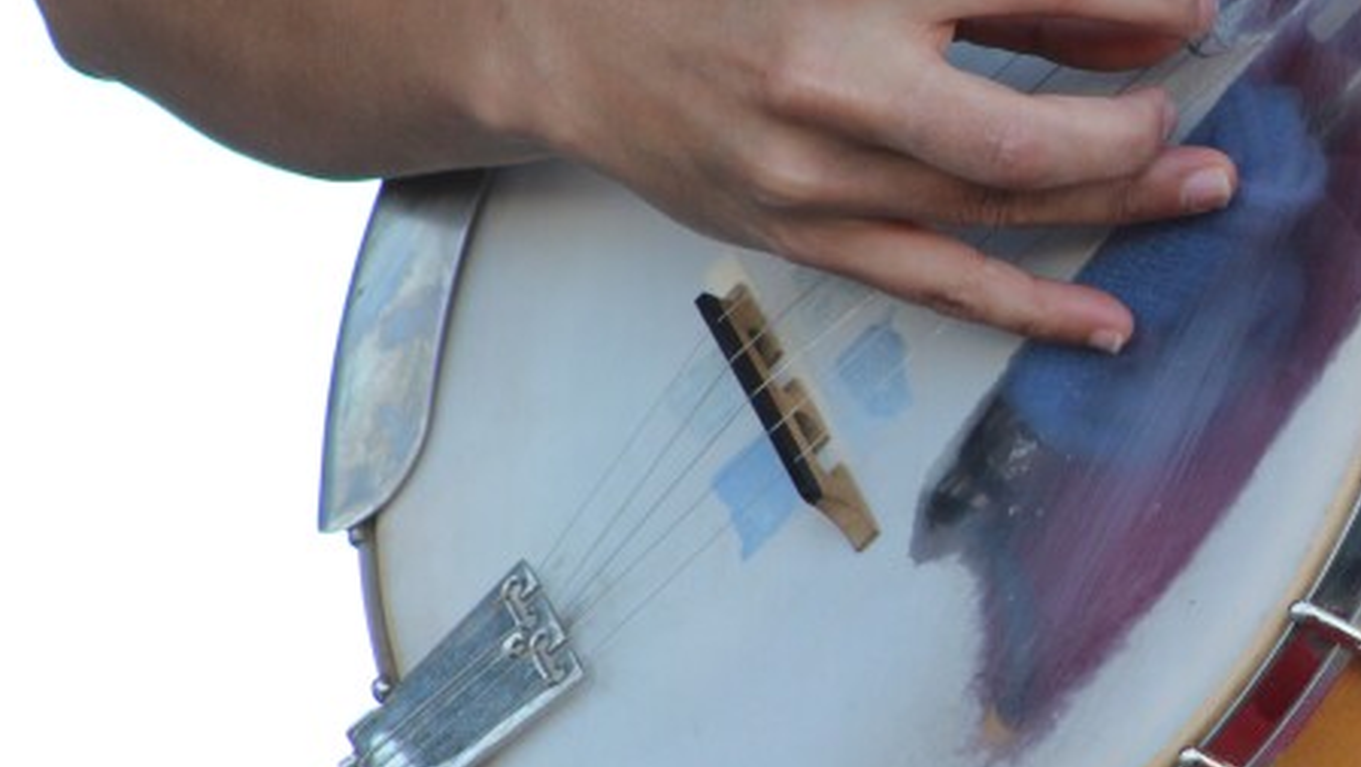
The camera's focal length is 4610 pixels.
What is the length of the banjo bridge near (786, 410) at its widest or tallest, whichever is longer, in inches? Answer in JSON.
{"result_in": 2.8}
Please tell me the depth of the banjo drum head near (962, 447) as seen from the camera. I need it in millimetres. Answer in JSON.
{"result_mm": 1068}
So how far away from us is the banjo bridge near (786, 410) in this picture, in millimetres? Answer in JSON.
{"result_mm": 1107}
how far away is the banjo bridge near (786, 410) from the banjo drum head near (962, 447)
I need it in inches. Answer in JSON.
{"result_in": 2.4}
